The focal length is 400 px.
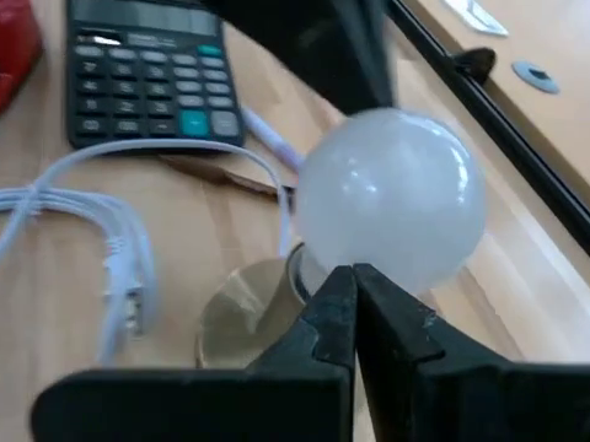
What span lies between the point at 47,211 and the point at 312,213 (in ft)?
0.585

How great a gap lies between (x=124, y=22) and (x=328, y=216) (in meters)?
0.279

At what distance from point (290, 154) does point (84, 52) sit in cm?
16.3

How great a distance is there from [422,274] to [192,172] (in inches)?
7.60

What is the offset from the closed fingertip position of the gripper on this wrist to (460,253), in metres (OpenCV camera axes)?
(0.038, -0.008, 0.022)

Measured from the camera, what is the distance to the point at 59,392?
36mm

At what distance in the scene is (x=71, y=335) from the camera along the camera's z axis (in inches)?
7.78

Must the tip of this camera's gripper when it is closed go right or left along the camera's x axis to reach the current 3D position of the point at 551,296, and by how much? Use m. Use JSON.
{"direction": "right", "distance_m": 0.180}

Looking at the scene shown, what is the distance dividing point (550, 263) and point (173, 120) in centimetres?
31.6

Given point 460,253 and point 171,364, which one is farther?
point 171,364

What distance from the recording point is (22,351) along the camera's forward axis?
18.9cm

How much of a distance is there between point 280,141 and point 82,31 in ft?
0.540

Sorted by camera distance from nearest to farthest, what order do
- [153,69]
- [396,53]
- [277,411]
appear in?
[277,411], [153,69], [396,53]

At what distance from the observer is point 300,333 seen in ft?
0.225

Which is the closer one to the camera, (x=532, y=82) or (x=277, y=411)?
(x=277, y=411)

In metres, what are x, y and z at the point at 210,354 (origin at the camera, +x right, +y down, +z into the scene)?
(-0.041, 0.066, 0.201)

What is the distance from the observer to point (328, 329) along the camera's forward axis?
0.228ft

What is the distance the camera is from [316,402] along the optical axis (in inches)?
1.36

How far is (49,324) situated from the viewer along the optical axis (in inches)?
7.81

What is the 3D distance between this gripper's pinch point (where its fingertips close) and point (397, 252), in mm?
25

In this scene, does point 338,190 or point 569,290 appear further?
point 569,290

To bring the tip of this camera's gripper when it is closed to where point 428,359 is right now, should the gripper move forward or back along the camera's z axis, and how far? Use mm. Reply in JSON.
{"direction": "back", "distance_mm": 49}

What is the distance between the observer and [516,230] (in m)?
0.334

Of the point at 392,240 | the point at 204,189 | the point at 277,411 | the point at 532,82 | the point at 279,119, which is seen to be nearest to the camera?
the point at 277,411

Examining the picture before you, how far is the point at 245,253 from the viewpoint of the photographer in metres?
0.251

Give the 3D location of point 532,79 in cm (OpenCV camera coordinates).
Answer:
(33.4, -19.9, 53.9)

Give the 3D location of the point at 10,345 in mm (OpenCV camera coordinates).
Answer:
(-129, 57, 189)
